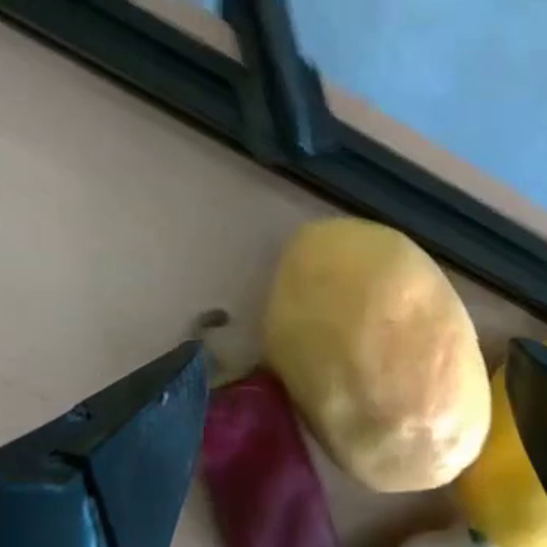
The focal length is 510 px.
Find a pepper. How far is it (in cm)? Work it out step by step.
Pixel: (265, 463)
Edge pixels: (208, 498), (312, 463)
Size in pixels = sqrt((312 - 208)^2 + (498 - 463)^2) = 110 px
True size ≈ 3.1 cm
Distance from the camera = focal length * true size / size in pixels = 510 * 3.1 / 110 = 14.4 cm
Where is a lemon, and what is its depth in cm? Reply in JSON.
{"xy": [380, 353], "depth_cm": 12.6}
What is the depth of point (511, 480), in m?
0.134
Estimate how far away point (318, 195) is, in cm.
17.3
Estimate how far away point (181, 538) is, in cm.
16.4
